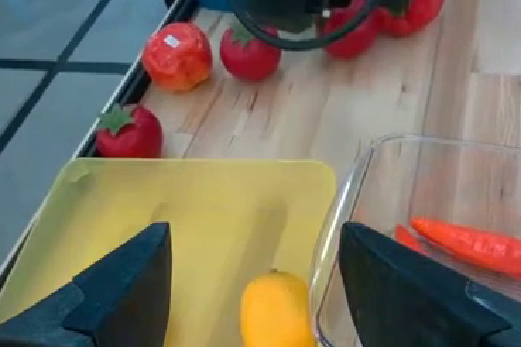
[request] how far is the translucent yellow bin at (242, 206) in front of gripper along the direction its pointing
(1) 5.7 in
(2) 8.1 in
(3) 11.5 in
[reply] (3)
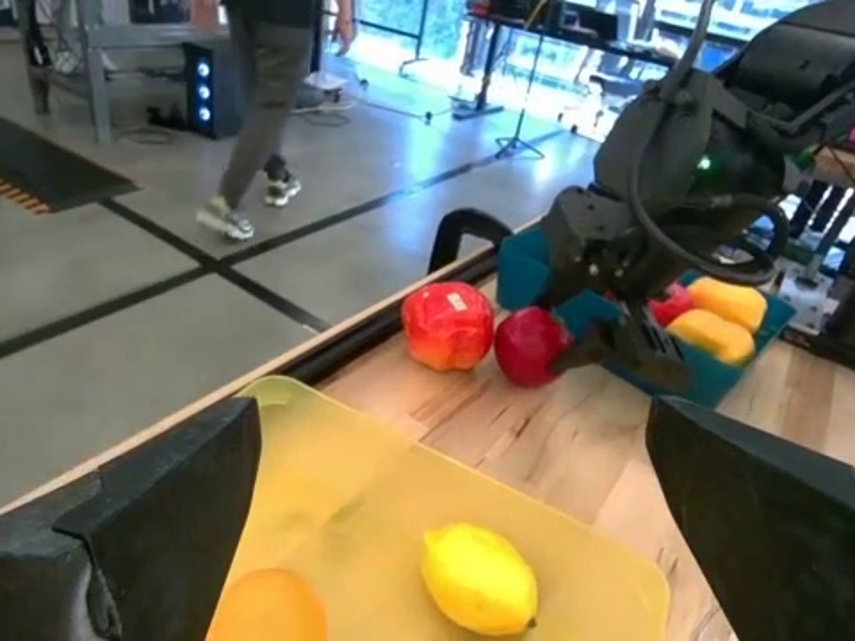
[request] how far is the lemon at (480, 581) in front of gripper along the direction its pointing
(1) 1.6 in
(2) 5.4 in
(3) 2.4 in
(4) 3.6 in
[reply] (2)
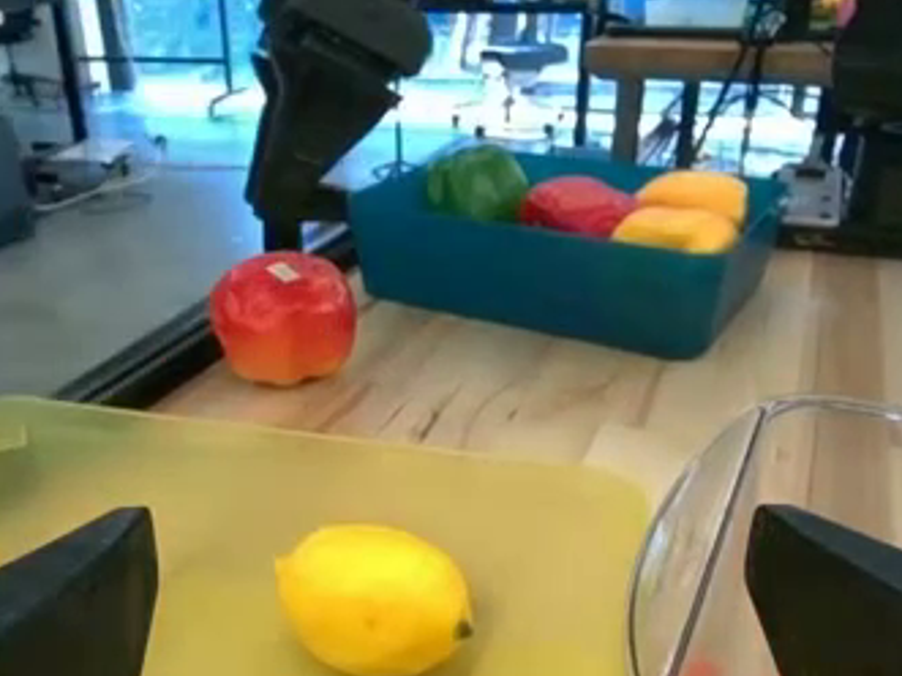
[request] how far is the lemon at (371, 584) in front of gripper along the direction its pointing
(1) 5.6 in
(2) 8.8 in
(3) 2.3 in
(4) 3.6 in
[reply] (1)
